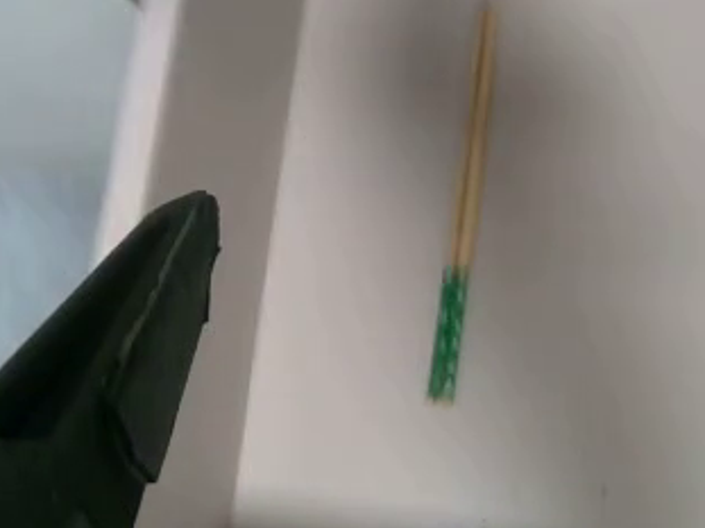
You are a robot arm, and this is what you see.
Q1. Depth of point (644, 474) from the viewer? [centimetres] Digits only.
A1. 38

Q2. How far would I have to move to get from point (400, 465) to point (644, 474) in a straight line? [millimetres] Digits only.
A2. 132

